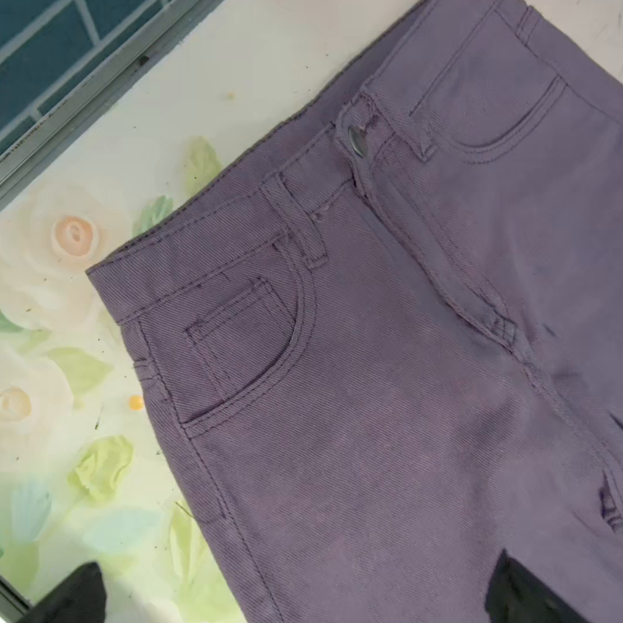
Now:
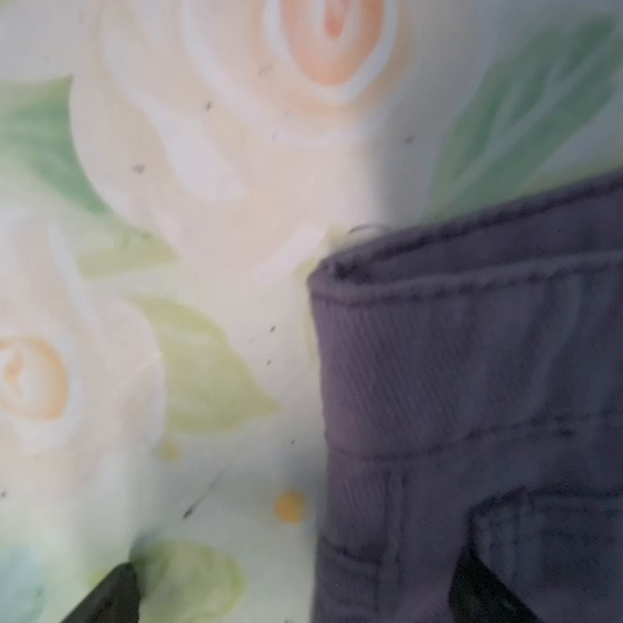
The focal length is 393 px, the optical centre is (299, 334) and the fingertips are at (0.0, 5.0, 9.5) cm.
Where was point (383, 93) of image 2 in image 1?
[102, 248]
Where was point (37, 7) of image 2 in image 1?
out of view
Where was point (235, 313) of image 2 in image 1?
[82, 340]
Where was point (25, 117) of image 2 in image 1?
out of view
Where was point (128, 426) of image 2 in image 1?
[58, 404]
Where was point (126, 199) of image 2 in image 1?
[27, 322]
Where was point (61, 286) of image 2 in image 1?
[14, 363]
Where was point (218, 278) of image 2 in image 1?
[71, 332]
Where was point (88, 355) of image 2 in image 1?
[33, 384]
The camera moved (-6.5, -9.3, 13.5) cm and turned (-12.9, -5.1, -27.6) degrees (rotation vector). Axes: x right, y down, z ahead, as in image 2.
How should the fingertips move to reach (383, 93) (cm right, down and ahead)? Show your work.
Same point in image 1: (102, 248)
Lens distortion: small
Corrected for the turn = (102, 248) rotated by (12.9, 5.1, 27.6) degrees = (212, 75)
Shift in x = 212 - 383 = -171 px
Pixels from centre = 212 - 299 = -87 px
Depth = (focal length * move right - pixels from centre * move ahead) / shift = (393 * (-6.5) - (-87) * 13.5) / (-171) = (-2554.5 - (-1174.5)) / (-171) = -1380 / (-171) = 8.1 cm
Right of the camera: about 1.7 cm
Down from the camera: about -4.7 cm
Offset = (right, down, depth) - fingertips = (1.7, -4.7, 8.1) - (0.0, 5.0, 9.5) = (1.7, -9.7, -1.4) cm
If I closed now, would that point be between the fingertips? no
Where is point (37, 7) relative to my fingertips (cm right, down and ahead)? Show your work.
Same point in image 1: out of view, so can't triangulate
Estimated depth: about 7.6 cm
Right of the camera: about -5.0 cm
Down from the camera: about -5.9 cm
Offset = (right, down, depth) - fingertips = (-5.0, -5.9, 7.6) - (0.0, 5.0, 9.5) = (-5.0, -10.9, -1.9) cm
If I closed now, would that point be between the fingertips? no
